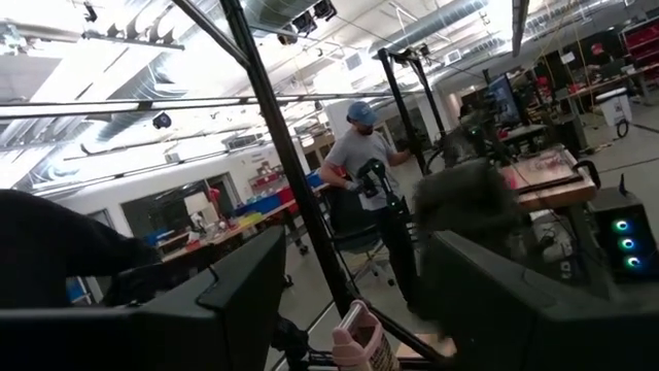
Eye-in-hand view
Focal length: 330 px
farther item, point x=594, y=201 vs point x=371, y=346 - point x=594, y=201
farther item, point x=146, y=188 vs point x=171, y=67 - point x=146, y=188
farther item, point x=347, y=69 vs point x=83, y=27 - point x=347, y=69
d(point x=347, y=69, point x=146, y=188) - 3.49 m
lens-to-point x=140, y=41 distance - 2.45 m
